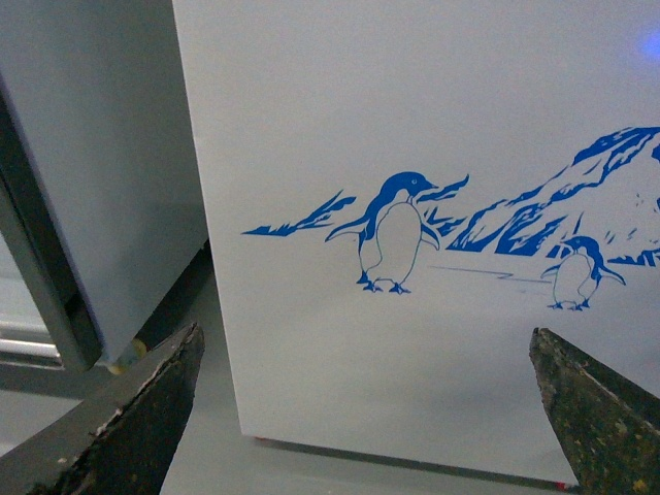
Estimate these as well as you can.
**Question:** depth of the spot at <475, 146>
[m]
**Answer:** Approximately 0.302 metres.

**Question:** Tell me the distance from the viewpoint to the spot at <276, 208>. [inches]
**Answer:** Estimated at 13.9 inches.

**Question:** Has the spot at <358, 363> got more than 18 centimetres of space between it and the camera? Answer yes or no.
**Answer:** yes

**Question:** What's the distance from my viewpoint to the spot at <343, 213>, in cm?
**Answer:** Estimated at 34.6 centimetres.

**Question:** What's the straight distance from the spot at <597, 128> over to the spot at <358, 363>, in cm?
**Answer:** Looks like 29.6 centimetres.

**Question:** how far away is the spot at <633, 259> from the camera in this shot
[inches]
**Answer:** I'd say 13.0 inches.

